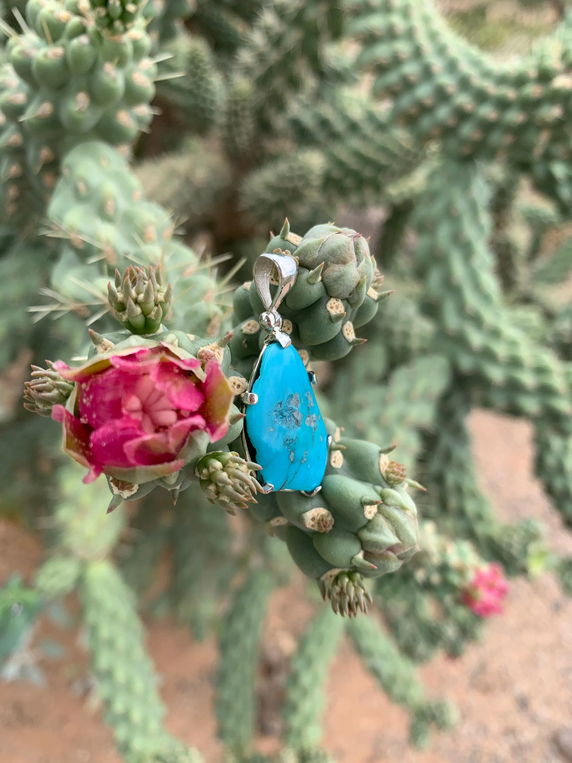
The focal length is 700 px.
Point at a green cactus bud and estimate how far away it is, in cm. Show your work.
Location: (339, 260)
Endpoints: (310, 228), (365, 292)
Apparent size = √((365 − 310)² + (292 − 228)²) = 84 px
Physical size ≈ 1.7 cm
Distance from the camera = focal length × physical size / apparent size = 700 × 1.7 / 84 = 14.2 cm
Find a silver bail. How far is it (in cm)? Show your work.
Location: (281, 291)
Endpoints: (273, 254), (283, 346)
Apparent size = √((283 − 273)² + (346 − 254)²) = 93 px
Physical size ≈ 1.8 cm
Distance from the camera = focal length × physical size / apparent size = 700 × 1.8 / 93 = 13.5 cm
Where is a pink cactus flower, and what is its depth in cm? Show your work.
Location: (142, 410)
Endpoints: (64, 429), (230, 391)
Apparent size = √((230 − 64)² + (429 − 391)²) = 170 px
Physical size ≈ 2.7 cm
Distance from the camera = focal length × physical size / apparent size = 700 × 2.7 / 170 = 11.1 cm
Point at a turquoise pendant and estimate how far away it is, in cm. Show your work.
Location: (283, 397)
Endpoints: (269, 255), (290, 489)
Apparent size = √((290 − 269)² + (489 − 255)²) = 235 px
Physical size ≈ 4.6 cm
Distance from the camera = focal length × physical size / apparent size = 700 × 4.6 / 235 = 13.7 cm
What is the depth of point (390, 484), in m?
0.149
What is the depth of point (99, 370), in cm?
11.3
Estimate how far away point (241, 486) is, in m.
0.121
